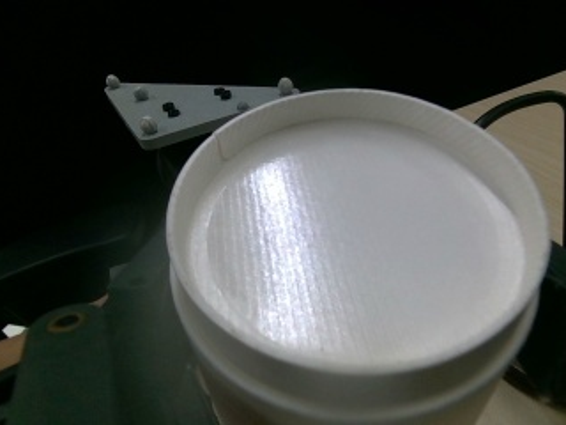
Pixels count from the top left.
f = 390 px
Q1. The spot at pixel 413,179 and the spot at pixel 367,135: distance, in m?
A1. 0.018 meters

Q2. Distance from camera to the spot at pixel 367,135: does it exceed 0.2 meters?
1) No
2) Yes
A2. 1

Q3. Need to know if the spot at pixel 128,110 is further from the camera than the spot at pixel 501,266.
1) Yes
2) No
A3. 1

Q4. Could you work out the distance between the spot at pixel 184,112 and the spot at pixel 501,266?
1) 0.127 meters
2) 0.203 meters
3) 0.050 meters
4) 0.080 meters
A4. 1

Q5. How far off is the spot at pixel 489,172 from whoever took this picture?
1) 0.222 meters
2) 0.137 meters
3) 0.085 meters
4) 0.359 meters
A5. 3

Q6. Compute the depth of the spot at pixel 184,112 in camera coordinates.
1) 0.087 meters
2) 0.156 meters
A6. 2

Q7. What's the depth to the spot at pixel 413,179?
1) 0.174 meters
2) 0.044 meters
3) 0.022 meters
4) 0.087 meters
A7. 4

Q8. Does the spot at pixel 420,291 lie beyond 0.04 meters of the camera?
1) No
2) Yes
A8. 2

